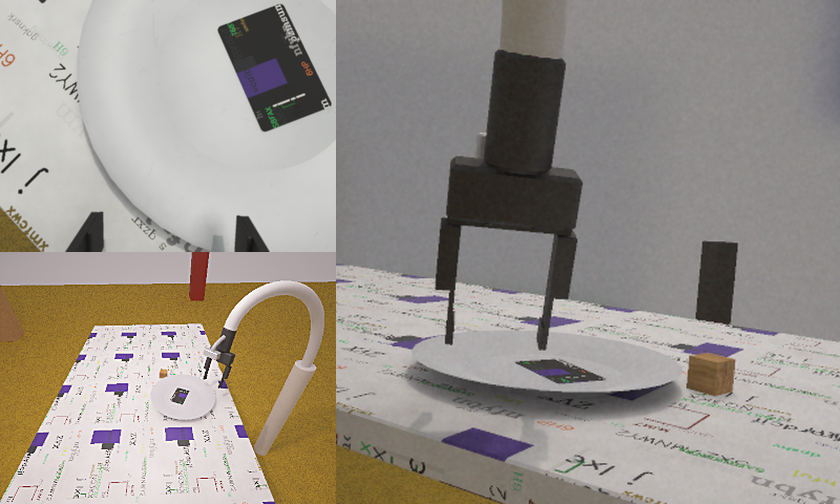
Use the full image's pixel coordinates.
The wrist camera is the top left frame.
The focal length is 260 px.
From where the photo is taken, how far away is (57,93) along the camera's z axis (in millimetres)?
198

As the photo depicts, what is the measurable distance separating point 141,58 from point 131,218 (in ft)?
0.380

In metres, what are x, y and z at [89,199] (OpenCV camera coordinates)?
(-0.056, 0.053, 0.186)

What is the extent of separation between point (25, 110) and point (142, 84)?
0.091 m

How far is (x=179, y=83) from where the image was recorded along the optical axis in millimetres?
192

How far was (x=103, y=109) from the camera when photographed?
0.179 meters

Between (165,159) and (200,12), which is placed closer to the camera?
(165,159)

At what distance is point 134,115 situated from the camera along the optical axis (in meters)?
0.183

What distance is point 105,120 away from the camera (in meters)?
0.177

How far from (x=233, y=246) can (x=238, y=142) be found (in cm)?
6.7

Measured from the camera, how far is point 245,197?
17.4 centimetres

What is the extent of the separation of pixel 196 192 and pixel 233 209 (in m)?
0.026

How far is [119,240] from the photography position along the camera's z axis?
181mm

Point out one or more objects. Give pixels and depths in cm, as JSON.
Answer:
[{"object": "plate", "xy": [206, 123], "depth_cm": 18.7}, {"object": "card", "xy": [273, 67], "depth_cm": 19.1}]

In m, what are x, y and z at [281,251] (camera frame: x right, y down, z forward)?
(0.070, 0.077, 0.160)

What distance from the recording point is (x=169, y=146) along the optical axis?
182 mm

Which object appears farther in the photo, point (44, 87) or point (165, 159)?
point (44, 87)
